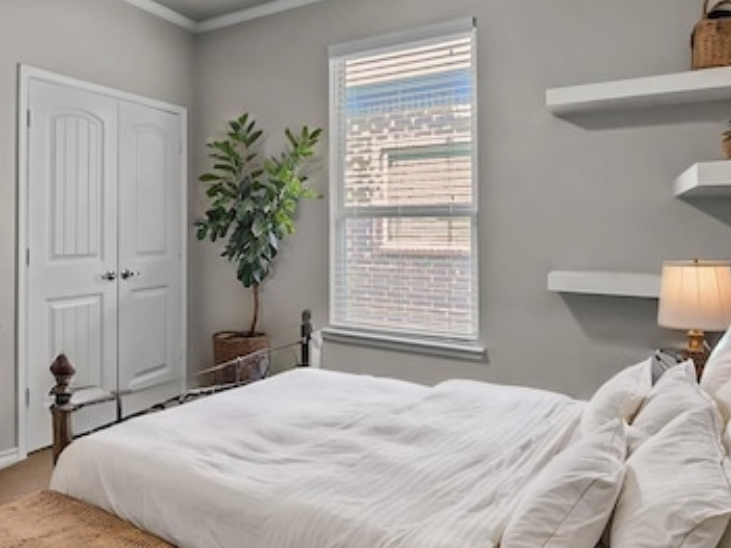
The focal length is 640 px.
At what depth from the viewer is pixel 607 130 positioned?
3.48m

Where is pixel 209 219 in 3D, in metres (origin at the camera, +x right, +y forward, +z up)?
(-1.06, 4.16, 0.37)

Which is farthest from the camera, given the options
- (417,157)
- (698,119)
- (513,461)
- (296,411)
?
(417,157)

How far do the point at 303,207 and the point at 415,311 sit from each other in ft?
3.35

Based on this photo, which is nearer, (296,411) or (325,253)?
(296,411)

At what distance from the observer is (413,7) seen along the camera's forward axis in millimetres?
3895

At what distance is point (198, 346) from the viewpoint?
15.7ft

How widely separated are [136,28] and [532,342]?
127 inches

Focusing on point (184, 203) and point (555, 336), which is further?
point (184, 203)

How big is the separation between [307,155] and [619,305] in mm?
1944

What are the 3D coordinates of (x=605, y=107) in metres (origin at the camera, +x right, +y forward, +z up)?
(1.15, 3.35, 0.83)

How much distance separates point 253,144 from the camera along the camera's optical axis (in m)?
4.43

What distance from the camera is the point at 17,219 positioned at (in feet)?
10.9

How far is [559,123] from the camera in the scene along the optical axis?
3575 mm

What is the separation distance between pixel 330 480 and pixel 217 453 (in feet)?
1.26

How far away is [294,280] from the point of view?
172 inches

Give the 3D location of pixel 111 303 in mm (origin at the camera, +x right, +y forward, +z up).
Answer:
(-1687, 4025, -197)

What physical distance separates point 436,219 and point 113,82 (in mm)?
2279

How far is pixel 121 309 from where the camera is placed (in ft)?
13.5

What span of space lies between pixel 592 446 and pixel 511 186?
86.8 inches

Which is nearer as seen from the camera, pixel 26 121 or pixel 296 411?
pixel 296 411

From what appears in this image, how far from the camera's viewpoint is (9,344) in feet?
10.9

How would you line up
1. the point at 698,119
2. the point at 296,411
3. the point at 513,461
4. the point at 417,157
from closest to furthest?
the point at 513,461, the point at 296,411, the point at 698,119, the point at 417,157
